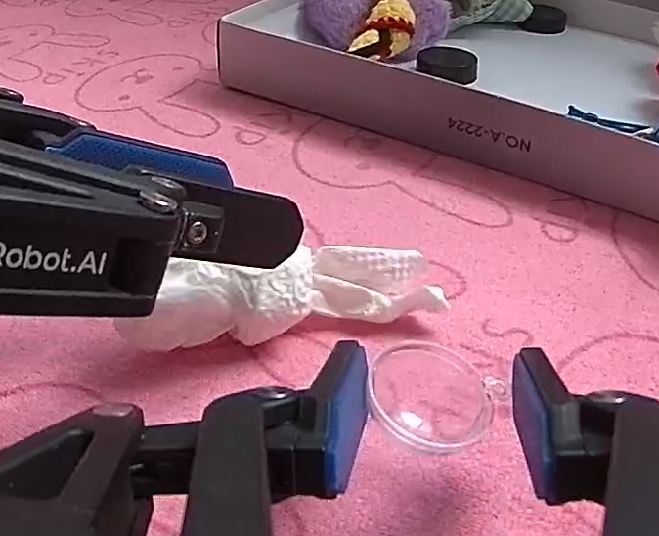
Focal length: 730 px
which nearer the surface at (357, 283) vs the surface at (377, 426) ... the surface at (377, 426)
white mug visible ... false
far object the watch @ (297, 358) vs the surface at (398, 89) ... watch not visible
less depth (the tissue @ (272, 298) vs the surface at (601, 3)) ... the tissue @ (272, 298)
